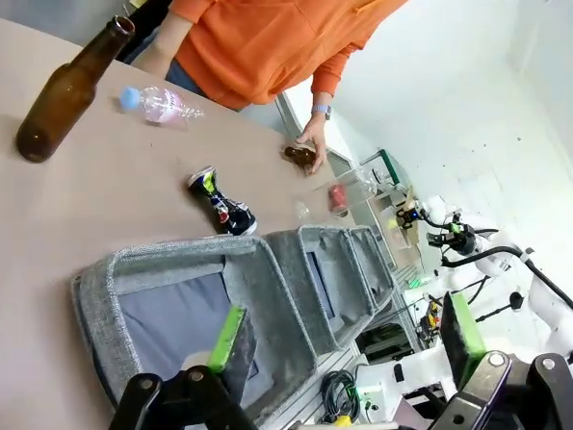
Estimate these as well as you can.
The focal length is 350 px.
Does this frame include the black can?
Yes.
